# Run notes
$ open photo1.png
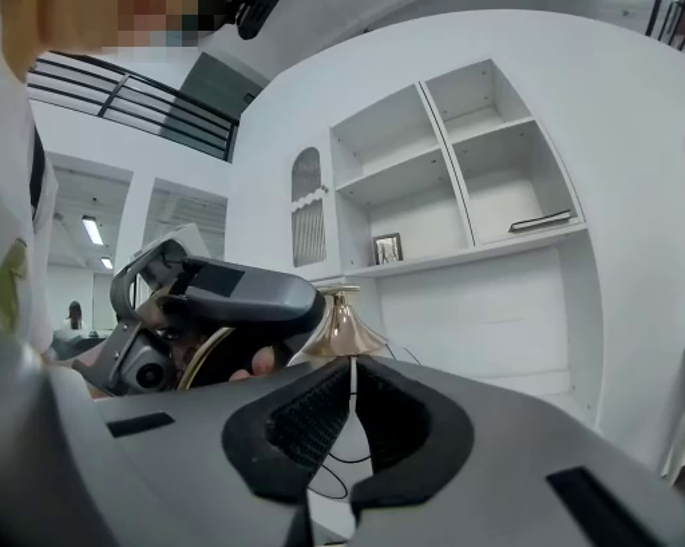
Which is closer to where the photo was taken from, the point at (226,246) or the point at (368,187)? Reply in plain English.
Between the point at (226,246) and the point at (368,187), the one more in the foreground is the point at (368,187).

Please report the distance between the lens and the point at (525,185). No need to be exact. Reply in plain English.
The point at (525,185) is at a depth of 0.50 m.

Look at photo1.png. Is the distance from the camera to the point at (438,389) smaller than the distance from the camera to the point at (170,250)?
yes

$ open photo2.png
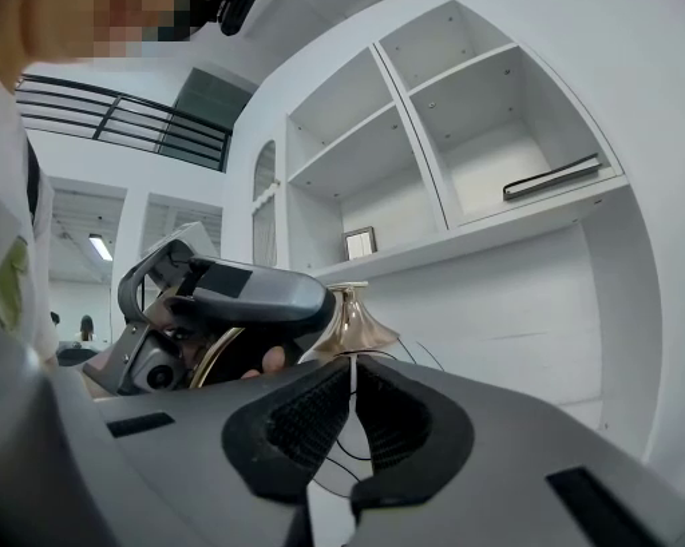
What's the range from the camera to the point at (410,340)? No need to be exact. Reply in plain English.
The distance from the camera to the point at (410,340) is 0.57 m.

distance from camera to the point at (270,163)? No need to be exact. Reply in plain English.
From where the picture was taken, the point at (270,163) is about 0.67 m away.

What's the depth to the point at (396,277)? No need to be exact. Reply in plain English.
The point at (396,277) lies at roughly 0.60 m from the camera.

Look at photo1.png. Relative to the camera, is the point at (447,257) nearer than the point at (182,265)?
no

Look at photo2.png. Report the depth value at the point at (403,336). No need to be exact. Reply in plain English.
Seen from the camera, the point at (403,336) lies at a depth of 0.58 m.

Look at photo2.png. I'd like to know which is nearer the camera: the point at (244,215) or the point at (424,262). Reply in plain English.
Weighing the point at (244,215) against the point at (424,262) for camera distance, the nearer is the point at (424,262).

